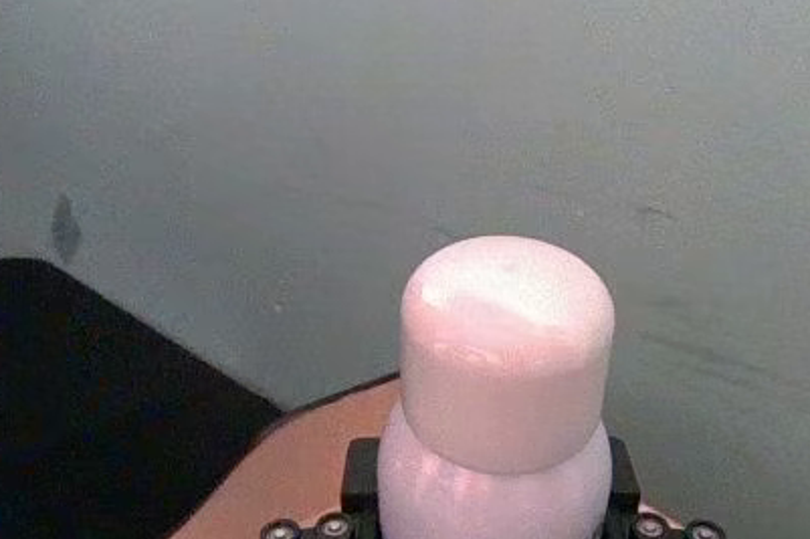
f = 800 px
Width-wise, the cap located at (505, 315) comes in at 3.2 cm.
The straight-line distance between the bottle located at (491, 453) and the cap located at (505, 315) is 2.2 cm.
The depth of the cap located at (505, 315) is 11.5 cm.
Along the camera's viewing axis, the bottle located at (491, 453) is 12.0 cm out.
